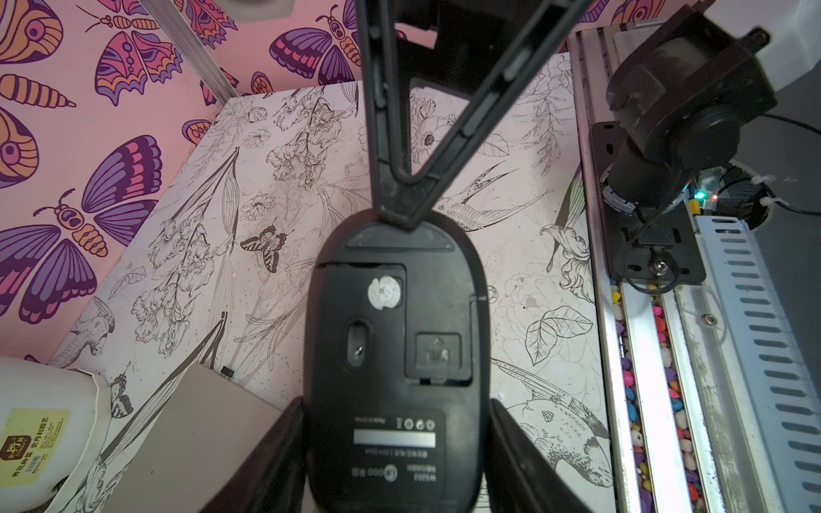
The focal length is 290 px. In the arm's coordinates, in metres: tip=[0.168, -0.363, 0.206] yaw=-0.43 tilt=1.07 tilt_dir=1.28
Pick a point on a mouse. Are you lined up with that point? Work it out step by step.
Mouse: pixel (395, 310)
Where the gripper would land, going straight down: (397, 414)
Gap right in the picture ≈ 0.007 m
Gap up in the picture ≈ 0.024 m
Picture right, in the arm's axes = (cos(yaw), sin(yaw)) = (cos(-0.43), sin(-0.43)) = (0.909, -0.417)
Picture up, in the arm's axes = (-sin(yaw), cos(yaw)) = (0.417, 0.909)
Move = gap right × picture right + gap up × picture up = 0.007 × (0.909, -0.417) + 0.024 × (0.417, 0.909) = (0.016, 0.019) m
Goal = tip + move = (0.168, -0.363) + (0.016, 0.019) = (0.184, -0.344) m
Distance to move = √(0.016² + 0.019²) = 0.025 m
Lined up (within 0.02 m)? 0.025 ≥ 0.02, so no
